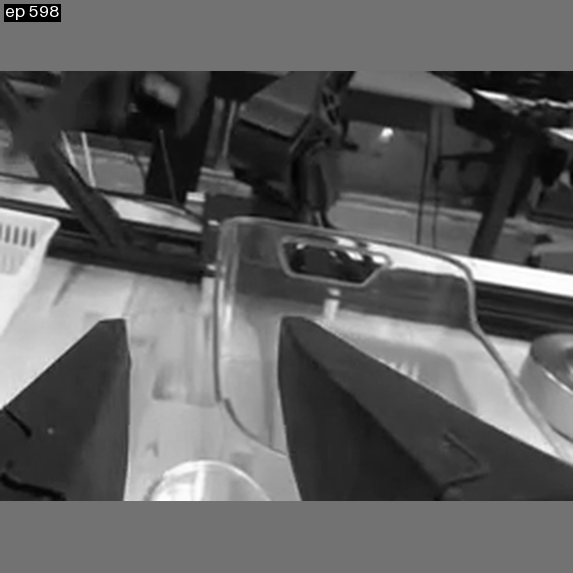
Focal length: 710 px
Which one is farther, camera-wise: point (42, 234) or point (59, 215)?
Point (59, 215).
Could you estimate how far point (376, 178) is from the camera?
Around 347.7 centimetres.
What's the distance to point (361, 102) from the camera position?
Around 105.8 centimetres.
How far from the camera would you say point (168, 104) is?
Around 37.7 centimetres.
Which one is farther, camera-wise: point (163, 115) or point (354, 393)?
Point (163, 115).
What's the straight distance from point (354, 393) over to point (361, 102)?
Around 102.1 centimetres.
